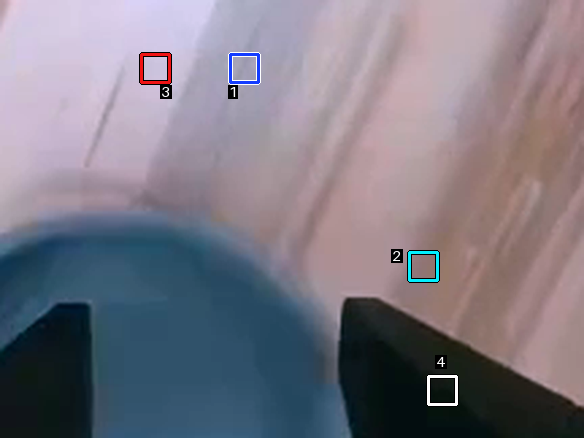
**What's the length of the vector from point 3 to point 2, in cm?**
About 7.1 cm

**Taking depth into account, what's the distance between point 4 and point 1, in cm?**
About 11.9 cm

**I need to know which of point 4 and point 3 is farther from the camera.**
Point 3

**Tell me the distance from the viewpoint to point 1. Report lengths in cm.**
About 18.9 cm

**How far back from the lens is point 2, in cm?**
About 19.5 cm

